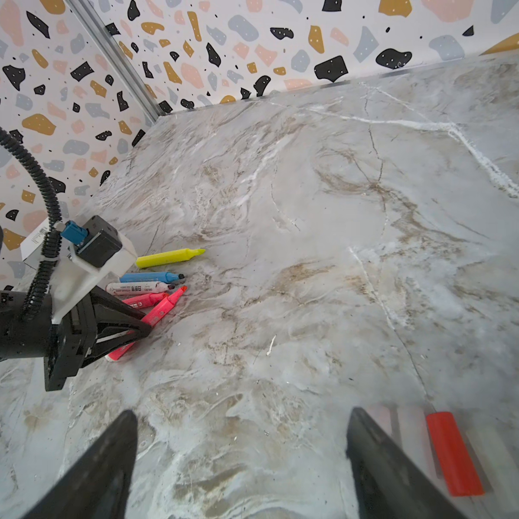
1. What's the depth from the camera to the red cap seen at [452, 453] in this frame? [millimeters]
165 millimeters
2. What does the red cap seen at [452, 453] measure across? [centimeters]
1.7 centimeters
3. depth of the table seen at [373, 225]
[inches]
11.4 inches
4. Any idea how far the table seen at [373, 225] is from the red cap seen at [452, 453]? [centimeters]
18.3 centimeters
